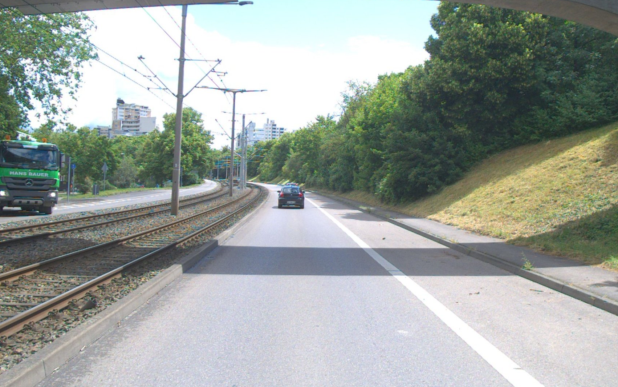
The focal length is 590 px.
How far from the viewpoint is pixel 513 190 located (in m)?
23.6

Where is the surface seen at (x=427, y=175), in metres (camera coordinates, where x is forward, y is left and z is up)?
(30.94, -6.28, 0.91)

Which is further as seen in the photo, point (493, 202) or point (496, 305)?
point (493, 202)

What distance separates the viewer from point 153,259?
41.7 ft

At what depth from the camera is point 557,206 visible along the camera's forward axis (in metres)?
19.4

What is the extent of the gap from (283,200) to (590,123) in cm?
1843

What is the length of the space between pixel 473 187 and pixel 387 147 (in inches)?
299

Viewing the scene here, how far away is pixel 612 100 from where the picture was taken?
28.2 meters

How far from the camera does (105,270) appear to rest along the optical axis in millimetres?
11337

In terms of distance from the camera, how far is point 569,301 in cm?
834

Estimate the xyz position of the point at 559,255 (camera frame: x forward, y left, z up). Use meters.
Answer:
(12.76, -5.48, -1.29)

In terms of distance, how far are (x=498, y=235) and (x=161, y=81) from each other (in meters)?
17.8

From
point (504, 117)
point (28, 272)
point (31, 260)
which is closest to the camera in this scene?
point (28, 272)

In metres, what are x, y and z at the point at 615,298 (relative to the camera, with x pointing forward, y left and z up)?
(7.97, -4.19, -1.37)

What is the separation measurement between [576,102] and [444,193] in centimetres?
784

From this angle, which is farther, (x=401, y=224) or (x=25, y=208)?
(x=25, y=208)

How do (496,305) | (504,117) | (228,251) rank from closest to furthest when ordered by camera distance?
(496,305), (228,251), (504,117)

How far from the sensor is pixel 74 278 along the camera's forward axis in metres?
10.5

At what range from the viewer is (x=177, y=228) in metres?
22.0

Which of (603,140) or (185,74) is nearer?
(603,140)

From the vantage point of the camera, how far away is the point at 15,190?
25503 millimetres

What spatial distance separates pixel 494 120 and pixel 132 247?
72.5ft

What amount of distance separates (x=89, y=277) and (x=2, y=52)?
17.1 metres
